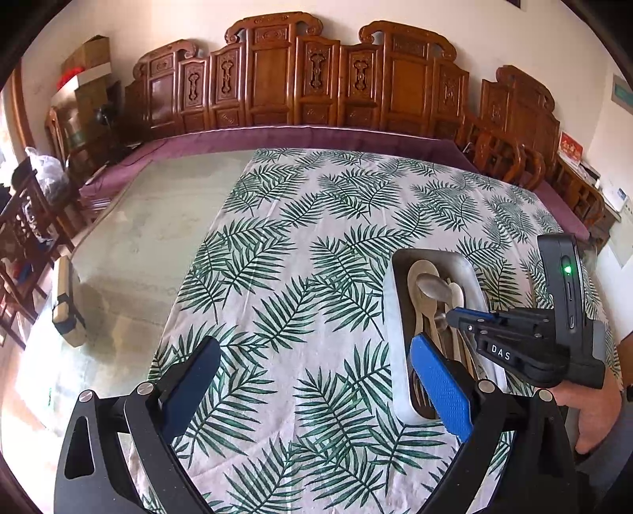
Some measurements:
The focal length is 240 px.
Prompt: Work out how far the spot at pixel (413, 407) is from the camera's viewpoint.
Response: The spot at pixel (413, 407) sits 181 mm from the camera.

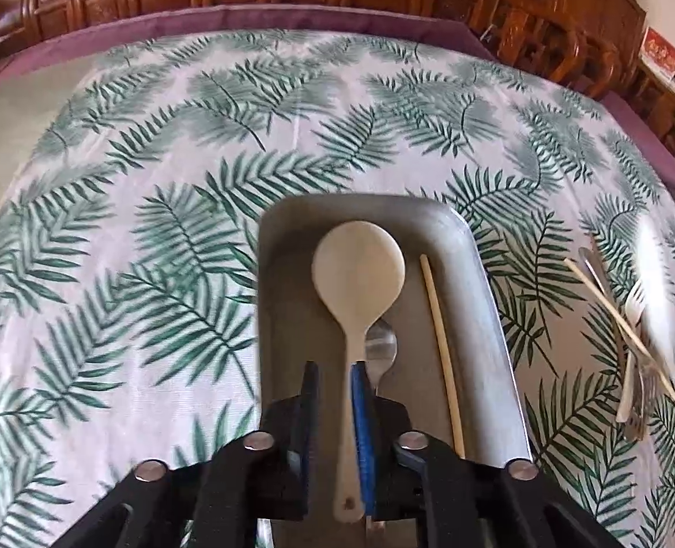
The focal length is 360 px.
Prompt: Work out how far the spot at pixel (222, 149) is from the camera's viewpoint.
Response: The spot at pixel (222, 149) sits 289 mm from the camera.

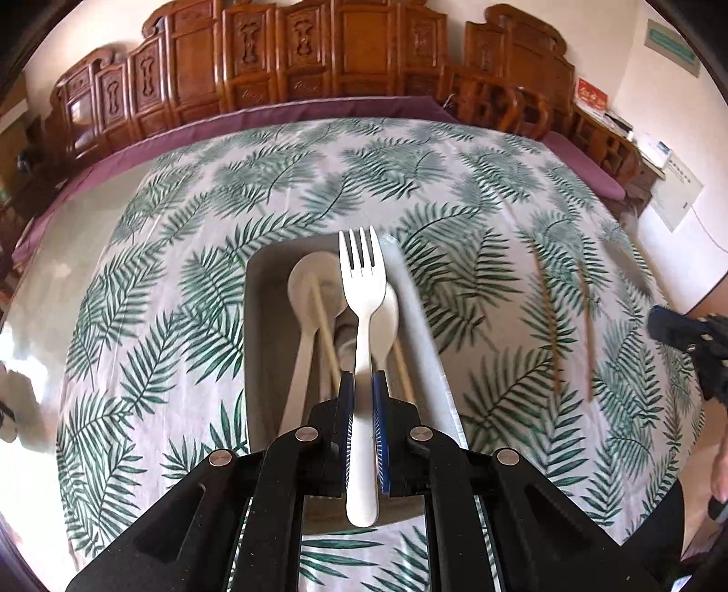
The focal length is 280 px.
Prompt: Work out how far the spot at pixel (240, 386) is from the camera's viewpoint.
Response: The spot at pixel (240, 386) sits 206 mm from the camera.

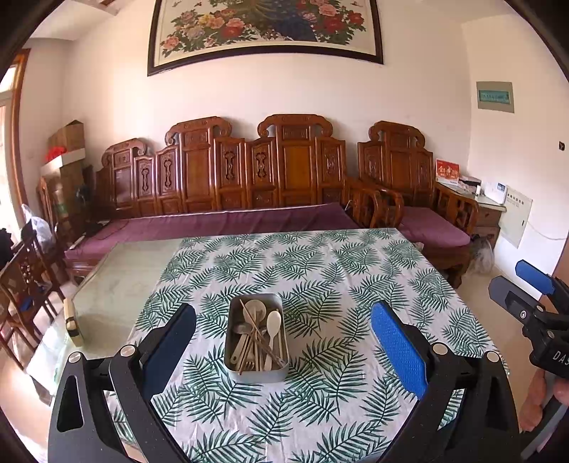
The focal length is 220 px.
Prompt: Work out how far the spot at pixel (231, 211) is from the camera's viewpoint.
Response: The spot at pixel (231, 211) sits 1453 mm from the camera.

